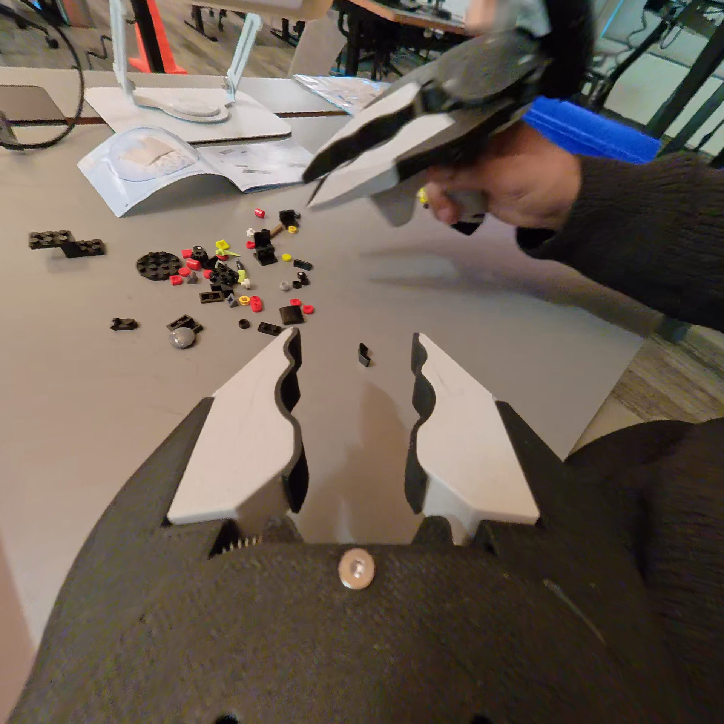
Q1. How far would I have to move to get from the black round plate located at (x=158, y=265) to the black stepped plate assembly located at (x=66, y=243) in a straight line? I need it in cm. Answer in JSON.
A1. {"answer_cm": 5.9}

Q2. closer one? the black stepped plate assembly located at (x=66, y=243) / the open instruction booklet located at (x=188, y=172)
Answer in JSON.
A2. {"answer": "black stepped plate assembly"}

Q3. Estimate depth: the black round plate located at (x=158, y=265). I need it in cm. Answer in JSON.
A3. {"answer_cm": 24.5}

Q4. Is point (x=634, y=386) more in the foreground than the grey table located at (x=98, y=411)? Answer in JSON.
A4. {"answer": false}

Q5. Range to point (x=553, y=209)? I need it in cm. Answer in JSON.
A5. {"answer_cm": 24.1}

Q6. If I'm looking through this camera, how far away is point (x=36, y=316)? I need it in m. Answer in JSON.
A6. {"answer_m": 0.200}

